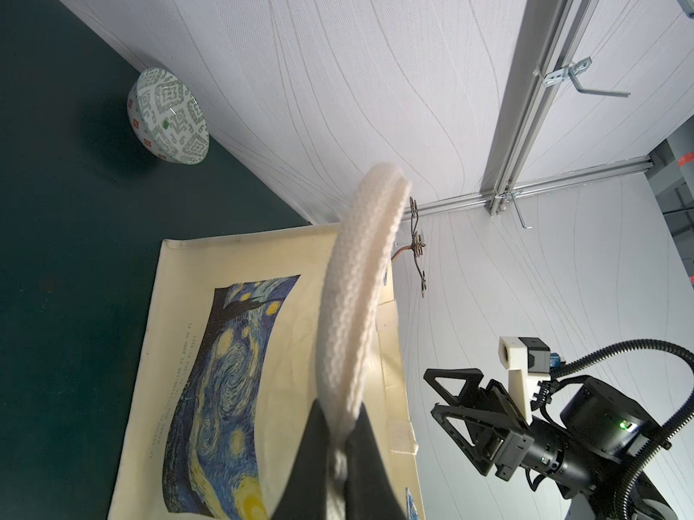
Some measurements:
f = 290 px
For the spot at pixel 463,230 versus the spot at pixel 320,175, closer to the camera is the spot at pixel 320,175.
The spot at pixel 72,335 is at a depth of 28.0 centimetres.
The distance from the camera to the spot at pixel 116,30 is 36.7 centimetres.
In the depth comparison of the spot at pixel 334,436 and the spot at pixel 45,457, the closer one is the spot at pixel 334,436.
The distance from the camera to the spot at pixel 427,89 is 52.1 centimetres.
